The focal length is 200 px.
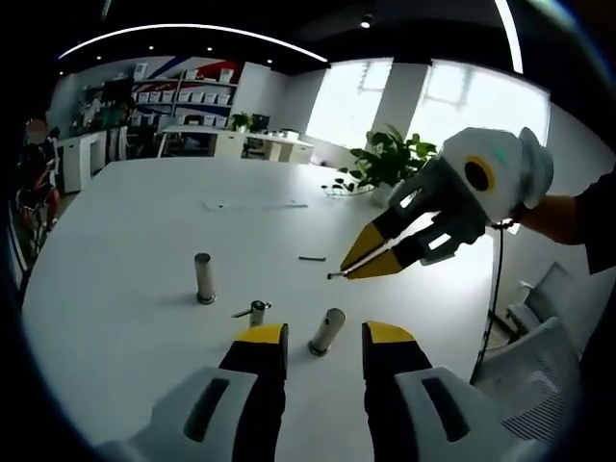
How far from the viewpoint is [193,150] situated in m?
3.29

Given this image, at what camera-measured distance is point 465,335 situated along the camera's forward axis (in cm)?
27.6

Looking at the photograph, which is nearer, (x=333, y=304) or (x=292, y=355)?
(x=292, y=355)

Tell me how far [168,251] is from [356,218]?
0.51 m

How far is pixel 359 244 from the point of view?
168 millimetres

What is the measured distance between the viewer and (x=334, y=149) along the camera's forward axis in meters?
3.68

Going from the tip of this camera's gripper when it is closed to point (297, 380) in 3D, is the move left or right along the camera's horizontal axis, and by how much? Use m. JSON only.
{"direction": "left", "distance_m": 0.026}

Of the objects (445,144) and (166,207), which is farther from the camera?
(166,207)

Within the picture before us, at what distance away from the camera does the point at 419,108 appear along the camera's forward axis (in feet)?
7.42

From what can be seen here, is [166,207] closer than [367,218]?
Yes

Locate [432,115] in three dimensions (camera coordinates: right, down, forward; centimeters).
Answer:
(153.8, -163.5, 213.7)

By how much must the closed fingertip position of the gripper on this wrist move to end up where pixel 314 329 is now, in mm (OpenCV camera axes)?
(-11, 60, 120)

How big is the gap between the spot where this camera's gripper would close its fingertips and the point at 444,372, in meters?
0.08

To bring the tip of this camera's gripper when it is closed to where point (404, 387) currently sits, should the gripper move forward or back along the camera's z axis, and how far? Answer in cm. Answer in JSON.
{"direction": "back", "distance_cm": 6.4}

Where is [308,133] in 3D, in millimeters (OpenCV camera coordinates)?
(-267, -2276, 4203)

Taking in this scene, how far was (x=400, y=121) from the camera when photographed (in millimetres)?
2497

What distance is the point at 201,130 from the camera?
2.40 m

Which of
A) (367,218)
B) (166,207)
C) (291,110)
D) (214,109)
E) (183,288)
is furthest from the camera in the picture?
(291,110)

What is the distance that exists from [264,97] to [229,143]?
3.25 m

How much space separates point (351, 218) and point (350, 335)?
414 millimetres

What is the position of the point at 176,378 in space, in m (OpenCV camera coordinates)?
(-0.136, 0.137, 0.120)

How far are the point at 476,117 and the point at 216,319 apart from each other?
9.806 feet

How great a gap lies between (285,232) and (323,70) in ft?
16.43

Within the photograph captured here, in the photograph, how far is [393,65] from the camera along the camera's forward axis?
2.35 meters

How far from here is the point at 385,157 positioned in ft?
2.50

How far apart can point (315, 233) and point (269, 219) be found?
10.8 centimetres

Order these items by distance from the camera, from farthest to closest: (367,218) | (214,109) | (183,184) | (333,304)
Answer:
(214,109) > (367,218) > (183,184) > (333,304)
